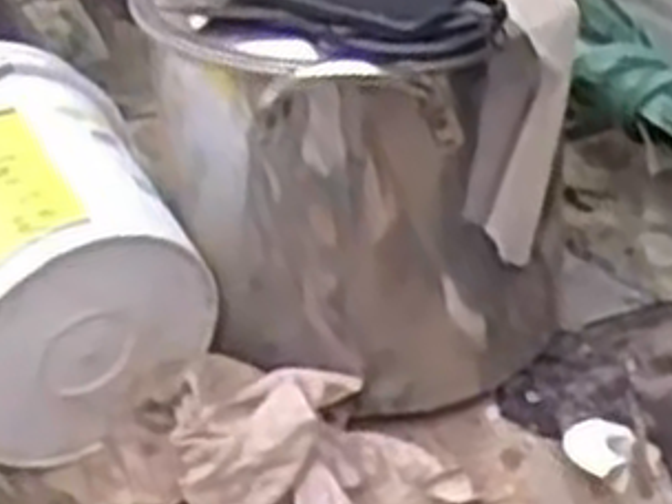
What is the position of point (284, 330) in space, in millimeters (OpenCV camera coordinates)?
(-34, 51, 1098)

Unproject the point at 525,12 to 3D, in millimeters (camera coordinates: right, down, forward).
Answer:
(105, -133, 910)

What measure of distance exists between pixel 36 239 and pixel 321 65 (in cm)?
18.2

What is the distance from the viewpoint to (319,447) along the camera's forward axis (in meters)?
0.952

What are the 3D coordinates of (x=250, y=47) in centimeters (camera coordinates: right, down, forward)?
(-4.7, -11.3, 91.5)

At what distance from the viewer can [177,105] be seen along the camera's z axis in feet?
3.308

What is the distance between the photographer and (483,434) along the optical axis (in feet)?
3.405

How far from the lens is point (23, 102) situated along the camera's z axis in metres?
0.993

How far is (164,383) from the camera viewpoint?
1.024 meters

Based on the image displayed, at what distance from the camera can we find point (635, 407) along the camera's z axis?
3.330ft

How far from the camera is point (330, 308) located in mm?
1046

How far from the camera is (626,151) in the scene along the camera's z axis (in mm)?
1265

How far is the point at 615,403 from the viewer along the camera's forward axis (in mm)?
1054
